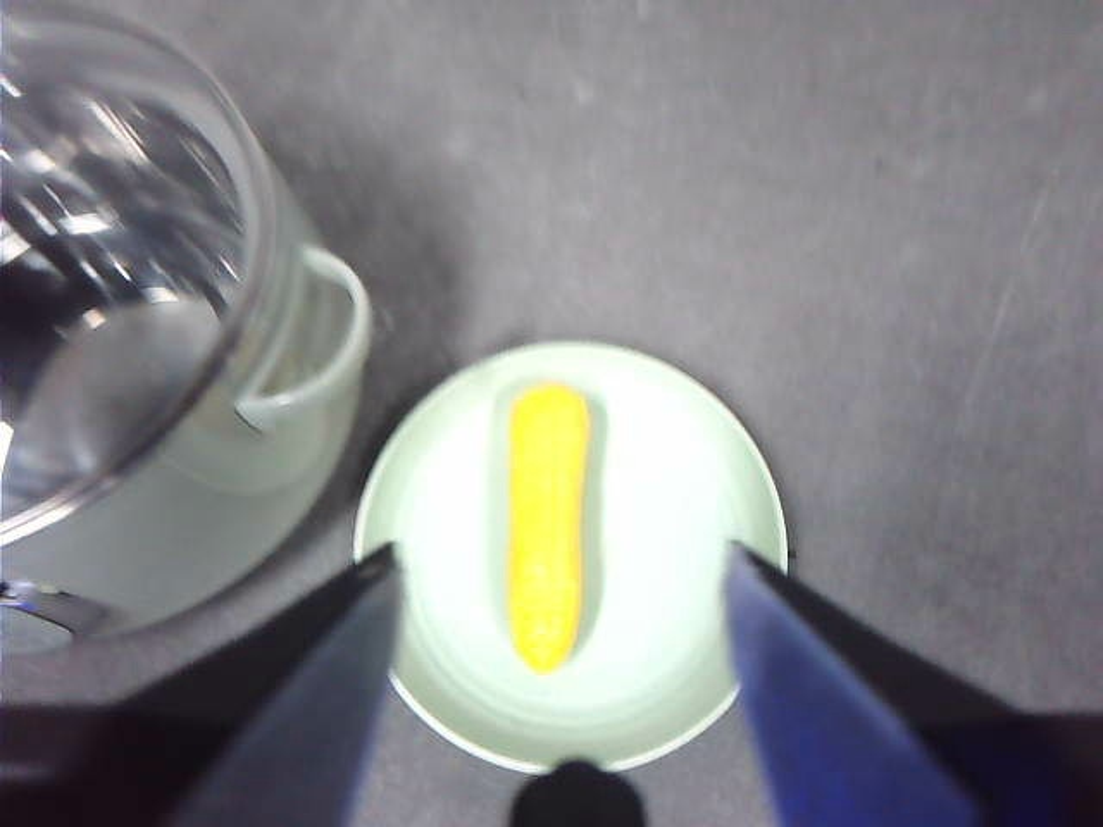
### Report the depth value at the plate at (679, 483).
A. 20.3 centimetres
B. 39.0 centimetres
B

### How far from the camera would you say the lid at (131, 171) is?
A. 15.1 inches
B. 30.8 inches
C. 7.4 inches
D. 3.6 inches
A

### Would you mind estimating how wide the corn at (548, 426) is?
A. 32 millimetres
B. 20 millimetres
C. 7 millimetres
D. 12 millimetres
A

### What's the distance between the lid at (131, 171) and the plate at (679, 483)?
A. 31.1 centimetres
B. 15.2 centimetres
A

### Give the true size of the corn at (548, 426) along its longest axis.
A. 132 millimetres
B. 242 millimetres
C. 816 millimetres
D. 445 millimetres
A

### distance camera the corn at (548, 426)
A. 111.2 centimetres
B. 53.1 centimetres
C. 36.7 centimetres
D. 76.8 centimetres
C

